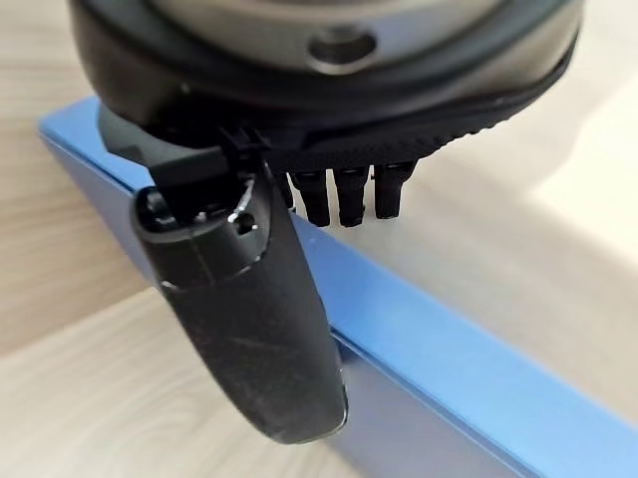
Question: From where this photo was taken, how far away is the point at (576, 429)?
[a] 4.6 cm
[b] 7.8 cm
Answer: b

Question: From where this photo was taken, how far away is the point at (355, 411)?
[a] 6.9 cm
[b] 12.9 cm
Answer: b

Question: From where this photo was taken, how far away is the point at (472, 274)?
[a] 3.5 cm
[b] 16.0 cm
[c] 7.5 cm
[d] 1.6 cm
Answer: b

Question: From where this photo was taken, how far away is the point at (363, 283)?
[a] 29.6 cm
[b] 9.7 cm
[c] 17.0 cm
Answer: b

Question: From where this photo was taken, how far away is the point at (352, 131)?
[a] 6.1 cm
[b] 8.6 cm
Answer: a

Question: From where this photo was taken, how far away is the point at (264, 370)?
[a] 12.9 cm
[b] 6.7 cm
Answer: b

Question: Quick check: how far is the point at (178, 169) from the point at (363, 283)?
[a] 3.4 cm
[b] 22.8 cm
[c] 6.3 cm
[d] 12.0 cm
Answer: c

